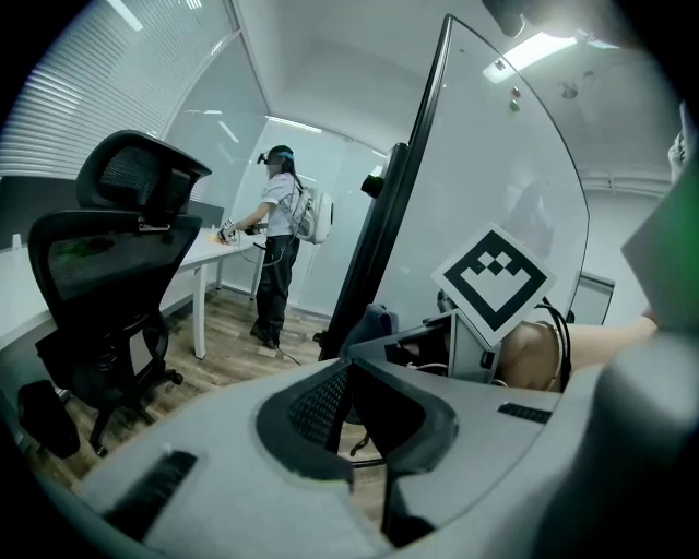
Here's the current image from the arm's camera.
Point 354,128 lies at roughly 1.72 metres from the camera.
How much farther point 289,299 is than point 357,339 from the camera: 1.88 metres.
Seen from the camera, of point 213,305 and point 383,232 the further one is point 213,305.
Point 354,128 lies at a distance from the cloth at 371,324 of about 2.58 metres.
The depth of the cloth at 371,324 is 0.17 metres.
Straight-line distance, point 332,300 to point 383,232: 2.05 metres.
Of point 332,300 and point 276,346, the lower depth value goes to point 276,346.
